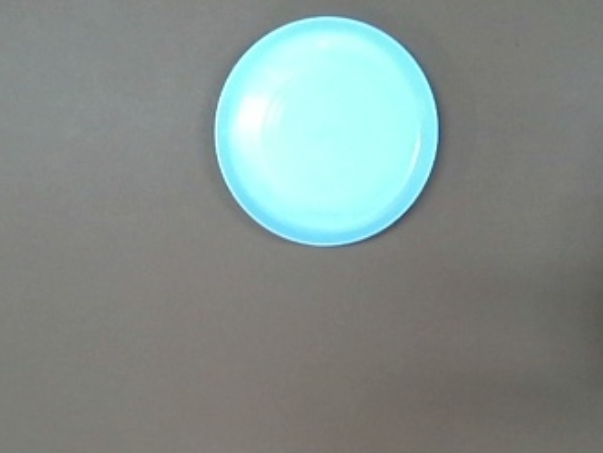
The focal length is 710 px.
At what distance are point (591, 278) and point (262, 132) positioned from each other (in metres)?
0.311

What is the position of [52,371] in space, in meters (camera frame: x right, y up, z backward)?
(-0.232, -0.135, -0.649)

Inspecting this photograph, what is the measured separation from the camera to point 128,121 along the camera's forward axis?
0.628 meters

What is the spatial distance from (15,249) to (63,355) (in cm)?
10.5

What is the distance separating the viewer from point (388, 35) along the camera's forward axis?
591 mm

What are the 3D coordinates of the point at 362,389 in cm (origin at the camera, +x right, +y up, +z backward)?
(5.6, -14.9, -63.2)

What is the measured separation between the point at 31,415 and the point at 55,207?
19.8cm

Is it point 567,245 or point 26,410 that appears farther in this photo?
point 26,410

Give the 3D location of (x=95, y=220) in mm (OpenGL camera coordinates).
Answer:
(-182, 4, -636)

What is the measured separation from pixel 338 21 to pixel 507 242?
23.2cm

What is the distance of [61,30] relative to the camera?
0.626m

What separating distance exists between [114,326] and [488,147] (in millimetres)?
367

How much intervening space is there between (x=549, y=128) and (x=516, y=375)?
21.6cm

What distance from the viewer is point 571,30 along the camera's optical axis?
0.600m

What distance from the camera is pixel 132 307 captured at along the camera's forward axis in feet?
2.098

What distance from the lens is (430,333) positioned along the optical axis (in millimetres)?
625

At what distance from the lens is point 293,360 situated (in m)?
0.634

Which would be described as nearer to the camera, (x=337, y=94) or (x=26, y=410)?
(x=337, y=94)

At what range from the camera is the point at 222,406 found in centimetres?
64.1

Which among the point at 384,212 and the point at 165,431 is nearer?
the point at 384,212

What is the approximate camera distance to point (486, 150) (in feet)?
2.005
